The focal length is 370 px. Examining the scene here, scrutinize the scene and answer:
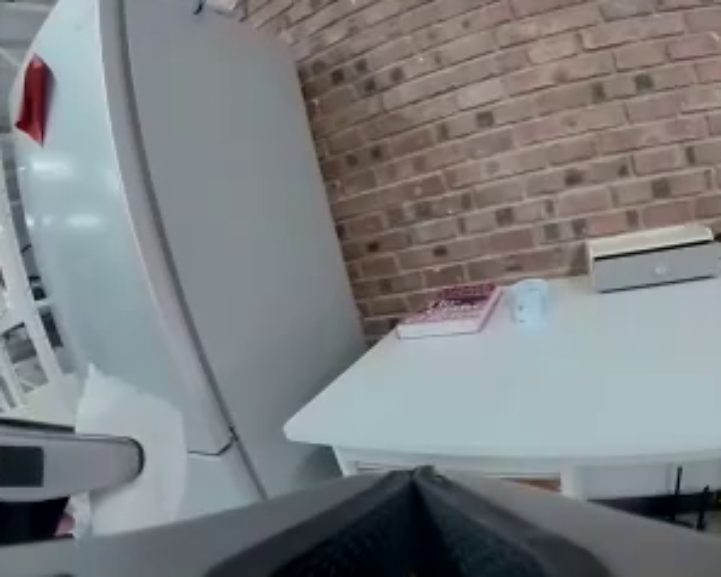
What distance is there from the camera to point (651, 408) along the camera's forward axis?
0.900ft

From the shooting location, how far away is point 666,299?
47.8cm

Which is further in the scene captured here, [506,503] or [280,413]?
[280,413]

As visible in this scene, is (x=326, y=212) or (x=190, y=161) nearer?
(x=190, y=161)

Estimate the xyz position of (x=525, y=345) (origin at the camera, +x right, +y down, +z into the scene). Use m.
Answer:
(0.240, 0.084, 0.500)

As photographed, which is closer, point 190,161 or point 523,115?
point 190,161

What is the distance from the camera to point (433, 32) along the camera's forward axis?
774mm

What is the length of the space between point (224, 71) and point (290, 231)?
1.191 ft

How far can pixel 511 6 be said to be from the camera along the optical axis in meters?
0.672

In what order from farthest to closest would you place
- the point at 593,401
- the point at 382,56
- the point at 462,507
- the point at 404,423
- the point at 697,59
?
the point at 382,56, the point at 697,59, the point at 404,423, the point at 593,401, the point at 462,507

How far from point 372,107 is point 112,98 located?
0.611 metres

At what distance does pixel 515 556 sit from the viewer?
0.195ft

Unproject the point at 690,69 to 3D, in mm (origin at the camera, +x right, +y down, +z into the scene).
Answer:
(678, -476, 524)

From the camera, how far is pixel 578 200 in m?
0.720

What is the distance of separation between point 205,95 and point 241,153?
0.131 m

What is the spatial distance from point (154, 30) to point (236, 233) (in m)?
0.396

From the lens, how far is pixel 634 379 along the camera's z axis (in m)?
0.326

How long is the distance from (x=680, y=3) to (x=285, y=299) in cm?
107.8

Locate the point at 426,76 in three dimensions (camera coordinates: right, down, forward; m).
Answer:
(0.148, -0.517, 0.812)

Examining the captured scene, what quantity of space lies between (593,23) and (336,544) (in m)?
0.966

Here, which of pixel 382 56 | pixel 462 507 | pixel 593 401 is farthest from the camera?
pixel 382 56

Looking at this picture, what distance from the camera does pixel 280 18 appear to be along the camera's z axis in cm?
95.9

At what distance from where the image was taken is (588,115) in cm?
66.2
